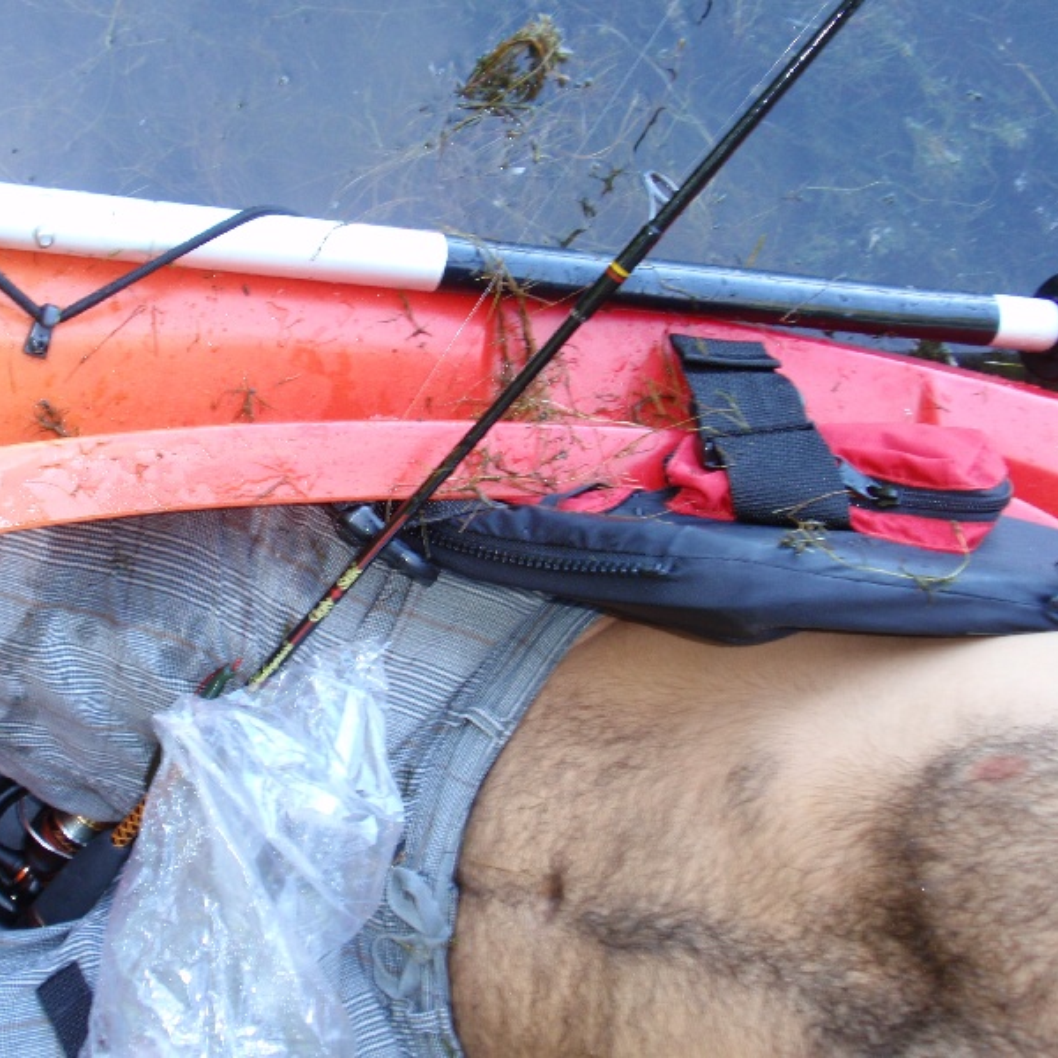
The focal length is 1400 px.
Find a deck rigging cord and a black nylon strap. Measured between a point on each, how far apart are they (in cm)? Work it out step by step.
Deck rigging cord: at (4, 281), depth ≈ 77.7 cm
Black nylon strap: at (760, 436), depth ≈ 80.3 cm
Offset across the image ≈ 43.5 cm
Depth offset = 80.3 − 77.7 = 2.6 cm
Straight-line distance = √(offset across the image² + depth offset²) = √(43.5² + 2.6²) = 43.6 cm
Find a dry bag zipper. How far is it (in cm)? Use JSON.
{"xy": [547, 556], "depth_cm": 77.7}
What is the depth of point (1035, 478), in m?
0.924
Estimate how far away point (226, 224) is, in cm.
79.7
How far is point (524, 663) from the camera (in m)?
0.853
